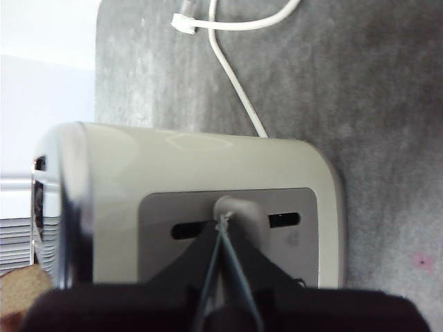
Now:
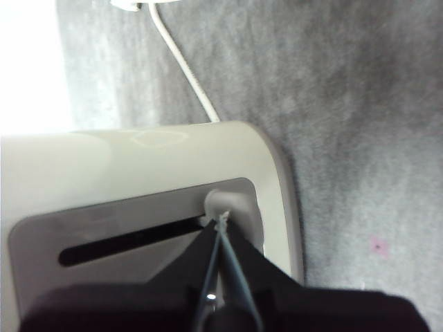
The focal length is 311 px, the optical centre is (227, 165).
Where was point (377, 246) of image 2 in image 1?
[422, 262]
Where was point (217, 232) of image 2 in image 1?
on the gripper
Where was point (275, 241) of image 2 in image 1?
[327, 248]
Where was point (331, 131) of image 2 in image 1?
[387, 157]
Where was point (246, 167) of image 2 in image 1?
[310, 178]
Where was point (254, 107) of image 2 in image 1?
[308, 130]
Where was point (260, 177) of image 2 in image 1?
[321, 189]
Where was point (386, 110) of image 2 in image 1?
[442, 143]
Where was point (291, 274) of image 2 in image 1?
[337, 281]
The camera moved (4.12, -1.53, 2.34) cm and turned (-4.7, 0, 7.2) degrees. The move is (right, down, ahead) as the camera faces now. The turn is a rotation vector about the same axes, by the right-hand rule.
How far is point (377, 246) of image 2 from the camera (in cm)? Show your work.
In image 1: (422, 262)
Lens distortion: small
With the camera's turn undone = (422, 262) rotated by (4.7, 0, -7.2) degrees = (427, 210)
Shift in x = 427 - 377 = 50 px
Pixels from centre = 427 - 227 = 200 px
Depth = (focal length * move right - pixels from centre * move ahead) / shift = (311 * 4.12 - 200 * 2.34) / 50 = (1281.32 - 468) / 50 = 813.32 / 50 = 16.3 cm
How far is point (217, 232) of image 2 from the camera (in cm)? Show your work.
In image 1: it moves with the camera, so can't triangulate
Estimated depth: about 11.3 cm
